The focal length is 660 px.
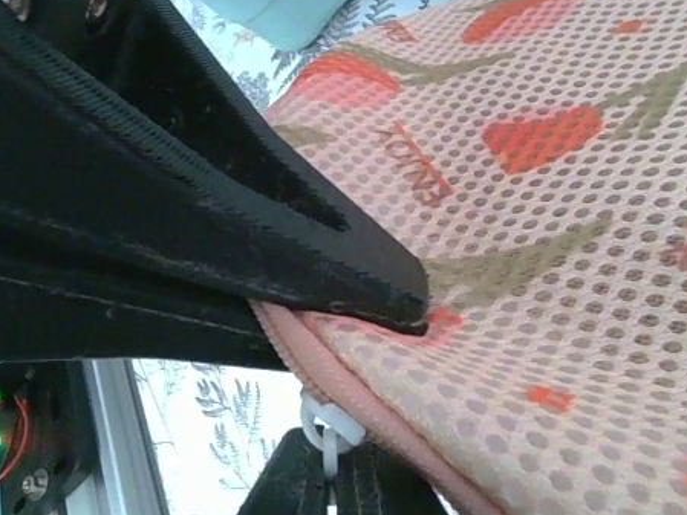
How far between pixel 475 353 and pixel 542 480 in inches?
0.80

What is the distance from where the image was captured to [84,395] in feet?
1.168

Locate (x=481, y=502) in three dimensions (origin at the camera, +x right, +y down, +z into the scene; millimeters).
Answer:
(15, 26, 72)

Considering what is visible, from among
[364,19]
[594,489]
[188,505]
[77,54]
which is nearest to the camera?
[594,489]

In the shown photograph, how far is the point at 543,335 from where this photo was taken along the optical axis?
0.091 meters

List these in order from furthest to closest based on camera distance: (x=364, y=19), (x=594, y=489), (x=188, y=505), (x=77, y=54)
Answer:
1. (x=364, y=19)
2. (x=188, y=505)
3. (x=77, y=54)
4. (x=594, y=489)

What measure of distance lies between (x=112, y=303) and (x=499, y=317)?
5.3 centimetres

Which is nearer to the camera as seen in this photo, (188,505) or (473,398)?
(473,398)

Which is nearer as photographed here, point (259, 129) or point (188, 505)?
point (259, 129)

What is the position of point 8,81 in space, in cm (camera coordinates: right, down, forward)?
(-3.2, -1.7, 6.1)

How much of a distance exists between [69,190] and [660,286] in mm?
79

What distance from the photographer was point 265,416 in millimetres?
283

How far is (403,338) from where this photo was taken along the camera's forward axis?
88mm

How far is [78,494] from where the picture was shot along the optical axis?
0.334 m

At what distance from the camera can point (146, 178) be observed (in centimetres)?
7.0

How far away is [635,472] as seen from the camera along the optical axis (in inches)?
2.74

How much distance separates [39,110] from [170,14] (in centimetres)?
4.7

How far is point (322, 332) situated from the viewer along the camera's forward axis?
85 millimetres

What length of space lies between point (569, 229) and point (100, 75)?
3.06 inches

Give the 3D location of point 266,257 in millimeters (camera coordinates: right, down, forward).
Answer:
(-9, 0, 79)

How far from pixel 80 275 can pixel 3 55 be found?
27 millimetres

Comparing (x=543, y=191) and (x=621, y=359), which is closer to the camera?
(x=621, y=359)

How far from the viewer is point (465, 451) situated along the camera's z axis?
73mm
